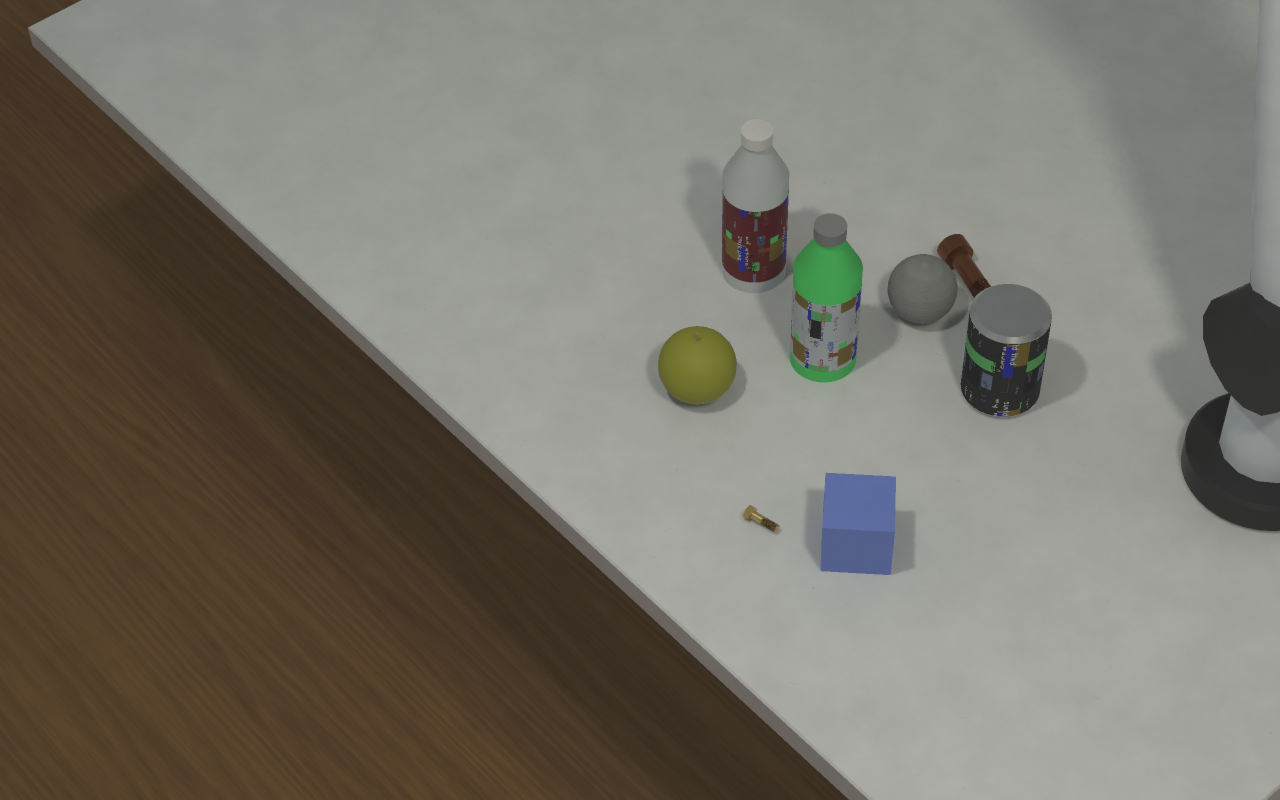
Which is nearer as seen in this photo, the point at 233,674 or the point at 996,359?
the point at 996,359

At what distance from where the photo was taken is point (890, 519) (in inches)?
82.24

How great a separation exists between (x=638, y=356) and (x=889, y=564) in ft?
1.127

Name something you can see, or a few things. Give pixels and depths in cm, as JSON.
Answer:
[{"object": "bottle", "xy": [755, 212], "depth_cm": 227.0}, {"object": "bolt", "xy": [760, 518], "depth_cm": 215.9}]

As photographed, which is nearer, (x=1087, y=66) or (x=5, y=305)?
(x=1087, y=66)

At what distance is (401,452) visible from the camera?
10.050ft

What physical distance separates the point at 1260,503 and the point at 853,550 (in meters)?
0.364

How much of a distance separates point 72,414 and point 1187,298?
58.62 inches

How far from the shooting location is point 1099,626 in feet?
6.845

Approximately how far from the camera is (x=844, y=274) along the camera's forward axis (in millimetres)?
2180

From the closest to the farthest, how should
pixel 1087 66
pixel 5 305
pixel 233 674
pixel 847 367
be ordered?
pixel 847 367 < pixel 1087 66 < pixel 233 674 < pixel 5 305

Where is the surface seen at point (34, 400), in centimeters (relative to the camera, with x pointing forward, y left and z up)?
(313.2, 78.7, -0.1)

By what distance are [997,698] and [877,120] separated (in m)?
0.723

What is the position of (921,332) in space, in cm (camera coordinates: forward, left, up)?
(231.6, -27.0, 6.5)

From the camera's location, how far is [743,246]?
230.8 centimetres

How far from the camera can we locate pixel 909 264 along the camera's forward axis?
2287mm

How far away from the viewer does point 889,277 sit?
2.364m

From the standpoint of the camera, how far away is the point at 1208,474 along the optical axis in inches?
84.64
